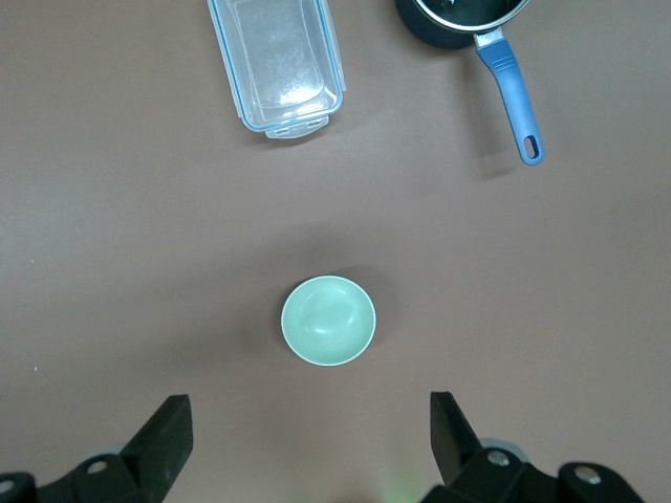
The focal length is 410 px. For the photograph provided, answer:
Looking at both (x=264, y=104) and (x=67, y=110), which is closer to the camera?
(x=264, y=104)

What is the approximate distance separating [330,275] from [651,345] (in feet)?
1.746

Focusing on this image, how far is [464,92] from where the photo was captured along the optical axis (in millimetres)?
577

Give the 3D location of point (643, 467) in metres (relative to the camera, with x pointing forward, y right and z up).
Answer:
(0.686, 0.520, -0.366)

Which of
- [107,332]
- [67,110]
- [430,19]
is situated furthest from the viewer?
[107,332]

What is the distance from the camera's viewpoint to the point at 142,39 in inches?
21.66

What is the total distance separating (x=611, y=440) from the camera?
67.6 cm

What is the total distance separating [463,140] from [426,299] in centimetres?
24.2

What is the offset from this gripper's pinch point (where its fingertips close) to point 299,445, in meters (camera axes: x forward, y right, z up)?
(0.494, -0.052, -0.255)

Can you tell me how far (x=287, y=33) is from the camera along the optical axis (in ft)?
1.652

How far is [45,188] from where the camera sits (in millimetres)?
579

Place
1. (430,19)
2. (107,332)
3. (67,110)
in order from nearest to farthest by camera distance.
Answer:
1. (430,19)
2. (67,110)
3. (107,332)

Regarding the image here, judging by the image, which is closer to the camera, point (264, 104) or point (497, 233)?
point (264, 104)

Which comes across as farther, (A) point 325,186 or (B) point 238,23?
(A) point 325,186

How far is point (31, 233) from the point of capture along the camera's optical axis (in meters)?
0.589

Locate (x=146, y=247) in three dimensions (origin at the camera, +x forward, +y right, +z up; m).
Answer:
(0.598, -0.284, 0.008)

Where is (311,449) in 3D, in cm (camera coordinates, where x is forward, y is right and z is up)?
(66.0, -4.3, -32.0)

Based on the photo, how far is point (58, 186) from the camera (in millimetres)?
579

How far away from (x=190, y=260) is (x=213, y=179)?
4.92 inches

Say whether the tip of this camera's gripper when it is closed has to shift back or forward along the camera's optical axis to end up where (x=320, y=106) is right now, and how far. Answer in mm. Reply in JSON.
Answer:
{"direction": "forward", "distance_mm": 351}

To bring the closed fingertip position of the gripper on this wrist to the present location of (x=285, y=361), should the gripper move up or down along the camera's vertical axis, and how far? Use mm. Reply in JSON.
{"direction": "down", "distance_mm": 109}

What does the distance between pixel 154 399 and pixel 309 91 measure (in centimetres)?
51.9

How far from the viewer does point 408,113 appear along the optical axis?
0.580 meters

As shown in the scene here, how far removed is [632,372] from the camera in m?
0.657

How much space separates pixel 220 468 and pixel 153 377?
0.617 feet

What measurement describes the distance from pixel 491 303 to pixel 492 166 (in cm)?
21.0

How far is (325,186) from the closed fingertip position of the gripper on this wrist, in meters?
0.457
